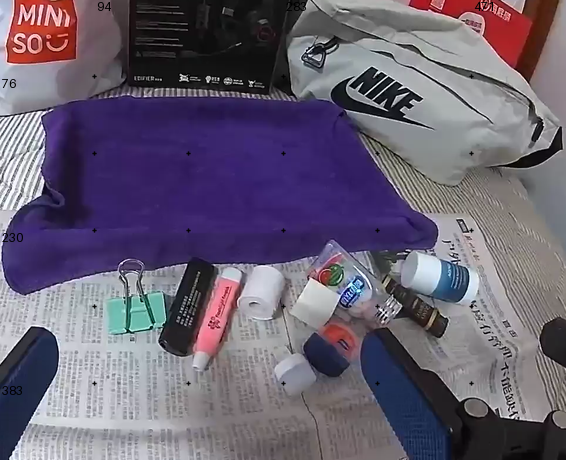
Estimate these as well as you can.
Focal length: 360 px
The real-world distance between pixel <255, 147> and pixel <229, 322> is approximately 8.6 inches.
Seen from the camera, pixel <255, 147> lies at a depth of 16.1 inches.
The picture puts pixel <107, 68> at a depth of 16.2 inches.
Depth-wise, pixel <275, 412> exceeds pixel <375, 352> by 4.6 inches.
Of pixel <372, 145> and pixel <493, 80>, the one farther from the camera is pixel <372, 145>.
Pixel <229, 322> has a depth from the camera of 10.4 inches.
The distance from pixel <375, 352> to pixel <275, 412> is 5.8 inches.
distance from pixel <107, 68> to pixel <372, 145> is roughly 15.1 inches
